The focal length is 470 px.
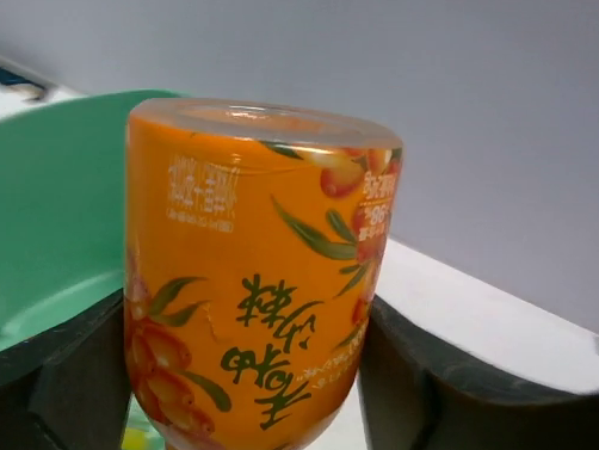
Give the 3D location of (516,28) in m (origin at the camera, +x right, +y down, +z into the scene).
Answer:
(0.182, -0.166, 0.416)

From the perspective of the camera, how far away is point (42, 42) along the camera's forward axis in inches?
20.02

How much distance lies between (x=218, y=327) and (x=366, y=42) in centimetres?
40.9

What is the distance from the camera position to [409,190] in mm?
593

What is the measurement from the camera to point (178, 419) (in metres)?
0.104

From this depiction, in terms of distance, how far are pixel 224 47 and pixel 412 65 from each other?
18.5 centimetres

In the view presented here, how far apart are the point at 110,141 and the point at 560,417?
330 millimetres

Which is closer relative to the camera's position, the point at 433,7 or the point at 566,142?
the point at 433,7

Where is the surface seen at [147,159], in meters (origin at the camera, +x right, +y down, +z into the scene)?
(-0.030, -0.013, 0.089)

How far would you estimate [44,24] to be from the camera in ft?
1.606

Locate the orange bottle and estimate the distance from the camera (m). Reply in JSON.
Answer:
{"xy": [251, 278], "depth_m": 0.091}

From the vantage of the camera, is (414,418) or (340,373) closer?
(414,418)

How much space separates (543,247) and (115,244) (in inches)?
21.03

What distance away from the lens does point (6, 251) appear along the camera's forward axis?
1.123 ft

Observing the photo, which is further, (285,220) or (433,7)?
(433,7)

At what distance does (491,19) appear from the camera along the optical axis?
41.3 centimetres

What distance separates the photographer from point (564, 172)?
529 millimetres

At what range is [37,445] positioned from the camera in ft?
0.247
